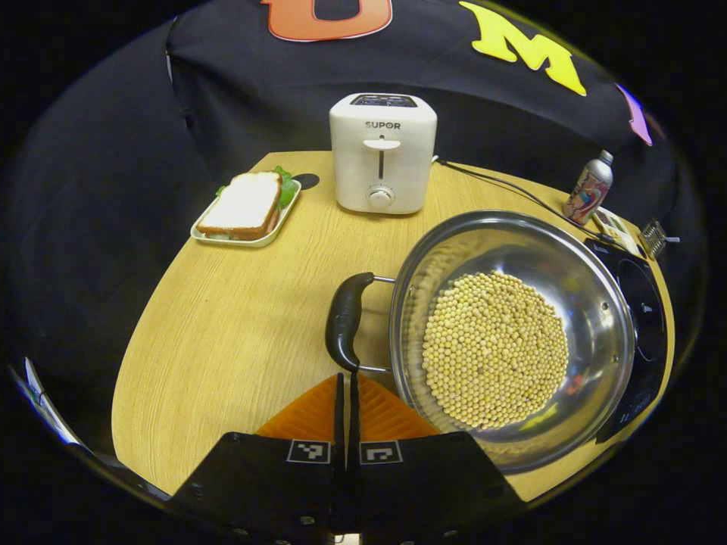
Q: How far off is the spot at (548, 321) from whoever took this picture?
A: 8.7 in.
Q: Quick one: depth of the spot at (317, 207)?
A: 13.2 in.
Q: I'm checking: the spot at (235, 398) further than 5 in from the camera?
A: Yes.
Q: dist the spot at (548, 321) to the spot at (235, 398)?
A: 13.7 in.
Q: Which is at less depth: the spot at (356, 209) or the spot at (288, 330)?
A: The spot at (288, 330).
